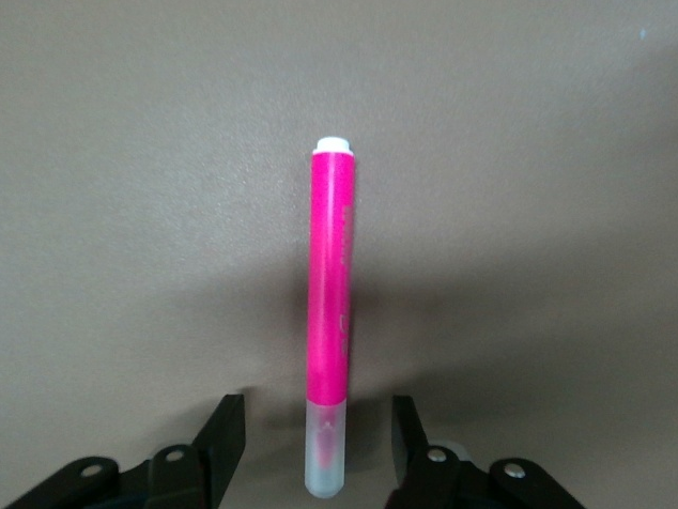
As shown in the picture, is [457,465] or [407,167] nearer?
[457,465]

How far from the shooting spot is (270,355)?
0.157m

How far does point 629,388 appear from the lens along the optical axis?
0.528ft

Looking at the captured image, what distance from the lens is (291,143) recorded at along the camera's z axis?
15.3cm

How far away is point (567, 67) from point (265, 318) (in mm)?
147

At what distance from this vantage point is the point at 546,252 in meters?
0.157

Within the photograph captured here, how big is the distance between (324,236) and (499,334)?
7.8 cm

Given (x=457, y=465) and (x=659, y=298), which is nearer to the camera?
(x=457, y=465)

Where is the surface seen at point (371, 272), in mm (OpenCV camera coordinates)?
(12, 7, 156)

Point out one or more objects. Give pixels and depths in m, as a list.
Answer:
- pink marker (329, 308): 0.144 m

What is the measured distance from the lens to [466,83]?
154 mm

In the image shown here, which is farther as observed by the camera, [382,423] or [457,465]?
[382,423]

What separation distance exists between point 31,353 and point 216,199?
0.091 metres

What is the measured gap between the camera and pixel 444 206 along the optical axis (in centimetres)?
15.6

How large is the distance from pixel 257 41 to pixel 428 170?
0.078 meters

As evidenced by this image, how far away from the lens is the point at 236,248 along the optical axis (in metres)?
0.155

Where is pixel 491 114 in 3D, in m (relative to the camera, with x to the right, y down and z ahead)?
(0.057, -0.052, 0.154)

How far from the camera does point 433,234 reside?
0.156 meters
